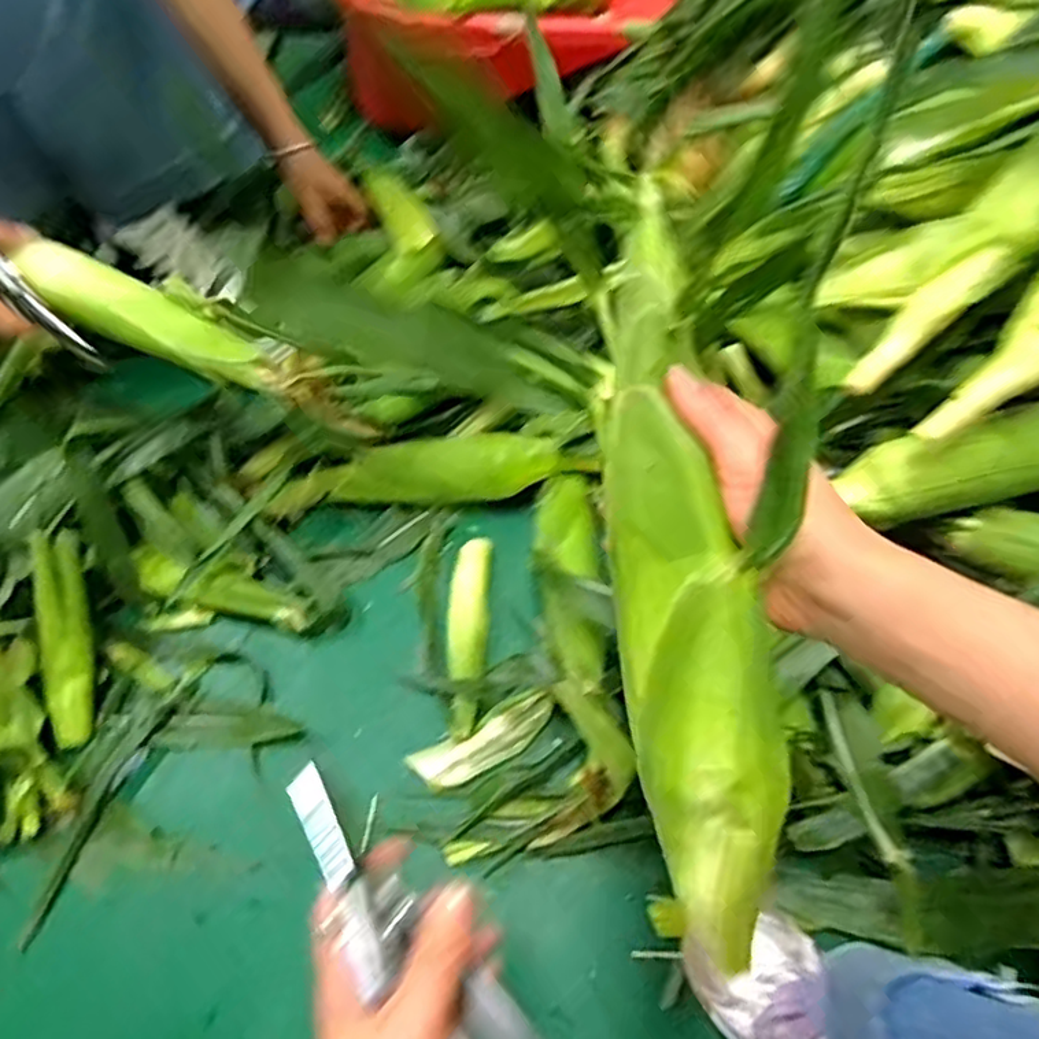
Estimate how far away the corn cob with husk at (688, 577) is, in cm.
33.1
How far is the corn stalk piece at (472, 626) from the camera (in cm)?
75.1
